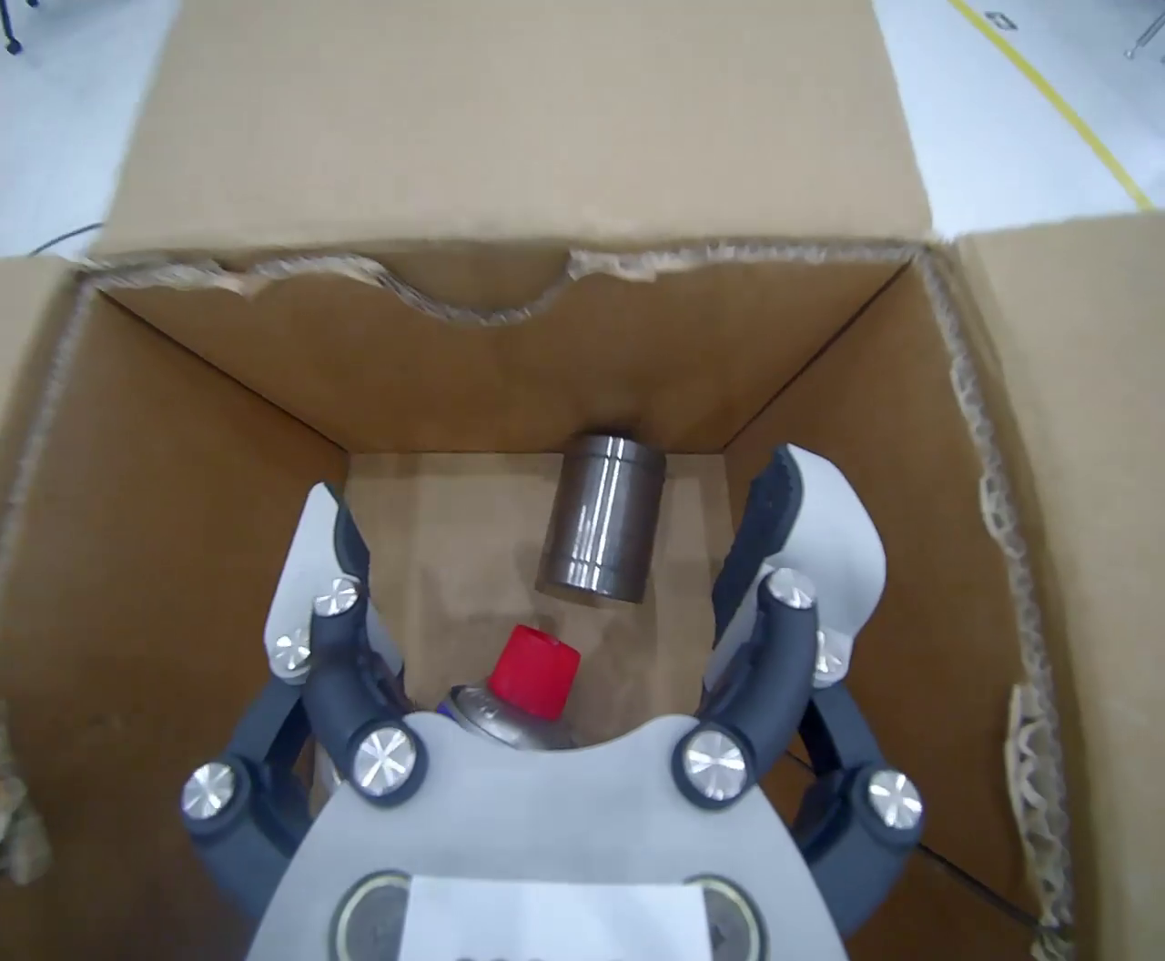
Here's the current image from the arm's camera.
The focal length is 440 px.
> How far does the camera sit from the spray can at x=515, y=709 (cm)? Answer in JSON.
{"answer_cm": 16.9}
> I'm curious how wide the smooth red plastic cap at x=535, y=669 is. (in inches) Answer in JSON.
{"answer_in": 1.3}
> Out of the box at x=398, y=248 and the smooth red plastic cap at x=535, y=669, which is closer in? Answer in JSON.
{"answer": "box"}
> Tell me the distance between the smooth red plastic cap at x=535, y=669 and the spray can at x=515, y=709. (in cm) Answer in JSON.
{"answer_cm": 1.6}
